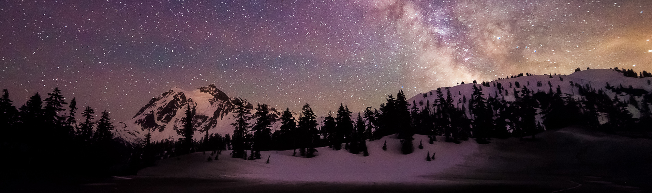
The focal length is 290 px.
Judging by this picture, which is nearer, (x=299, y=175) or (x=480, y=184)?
(x=480, y=184)

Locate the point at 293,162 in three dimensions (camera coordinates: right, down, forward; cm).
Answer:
(-554, 1136, 5028)

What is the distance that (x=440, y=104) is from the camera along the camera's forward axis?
7112 cm

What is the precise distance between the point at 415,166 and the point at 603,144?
3078cm

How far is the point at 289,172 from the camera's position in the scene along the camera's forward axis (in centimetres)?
4419

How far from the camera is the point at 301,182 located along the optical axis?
28.3m

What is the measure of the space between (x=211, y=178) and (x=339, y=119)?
39.0 m

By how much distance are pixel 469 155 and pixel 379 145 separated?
16539 millimetres

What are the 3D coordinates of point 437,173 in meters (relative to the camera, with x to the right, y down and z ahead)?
(15.76, 10.88, 41.03)

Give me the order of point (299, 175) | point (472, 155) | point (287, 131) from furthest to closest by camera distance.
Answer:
point (287, 131) > point (472, 155) > point (299, 175)

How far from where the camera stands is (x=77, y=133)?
2277 inches

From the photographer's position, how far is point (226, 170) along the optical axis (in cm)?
4119

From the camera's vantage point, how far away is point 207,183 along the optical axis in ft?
85.2

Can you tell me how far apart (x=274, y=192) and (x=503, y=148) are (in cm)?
5074

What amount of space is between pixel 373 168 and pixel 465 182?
64.5 feet

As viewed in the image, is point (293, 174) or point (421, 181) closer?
point (421, 181)

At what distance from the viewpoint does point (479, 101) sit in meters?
66.9

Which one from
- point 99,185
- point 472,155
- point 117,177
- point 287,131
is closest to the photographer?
point 99,185

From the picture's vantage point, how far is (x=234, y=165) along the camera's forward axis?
43.8 metres

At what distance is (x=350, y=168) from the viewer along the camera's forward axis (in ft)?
157

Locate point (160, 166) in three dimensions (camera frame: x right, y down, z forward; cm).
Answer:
(-2474, 1036, 4350)

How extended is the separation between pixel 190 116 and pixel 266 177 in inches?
1384

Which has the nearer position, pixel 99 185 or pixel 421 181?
pixel 99 185
